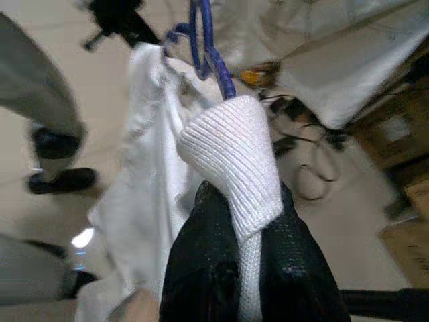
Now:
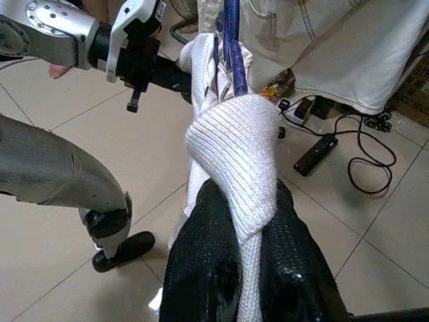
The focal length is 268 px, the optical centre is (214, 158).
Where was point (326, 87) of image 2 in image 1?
[304, 91]
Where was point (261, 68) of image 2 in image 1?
[254, 50]
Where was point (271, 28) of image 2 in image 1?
[274, 14]
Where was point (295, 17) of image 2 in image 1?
[299, 12]
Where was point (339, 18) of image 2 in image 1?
[336, 31]
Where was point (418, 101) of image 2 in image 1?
[373, 135]
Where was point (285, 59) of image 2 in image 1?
[277, 50]
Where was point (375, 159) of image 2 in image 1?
[320, 171]
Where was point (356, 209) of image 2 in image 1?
hidden
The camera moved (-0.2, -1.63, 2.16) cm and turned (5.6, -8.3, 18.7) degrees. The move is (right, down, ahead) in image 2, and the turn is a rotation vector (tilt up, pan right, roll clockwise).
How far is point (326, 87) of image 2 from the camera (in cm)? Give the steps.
Match in image 1: (304, 91)
Lens distortion: small
Without the rotation = (304, 91) rotated by (-5.6, 8.3, -18.7) degrees = (323, 83)
Parallax in y = 83 − 87 = -4 px, too small to triangulate
Estimated depth ≈ 65.2 cm
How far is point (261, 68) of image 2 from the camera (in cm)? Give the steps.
Match in image 1: (254, 50)
Lens distortion: small
Without the rotation = (254, 50) rotated by (-5.6, 8.3, -18.7) degrees = (259, 64)
Parallax in y = 64 − 68 = -4 px, too small to triangulate
Estimated depth ≈ 71.3 cm
